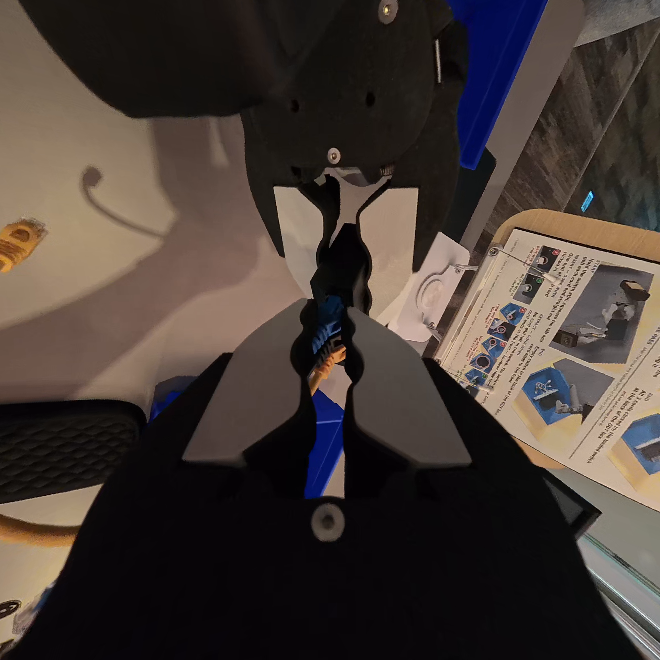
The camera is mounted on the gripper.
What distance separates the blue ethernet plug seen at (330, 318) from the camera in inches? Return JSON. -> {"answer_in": 5.4}
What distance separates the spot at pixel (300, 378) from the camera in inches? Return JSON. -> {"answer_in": 3.3}
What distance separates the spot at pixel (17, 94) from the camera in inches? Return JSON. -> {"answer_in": 8.4}
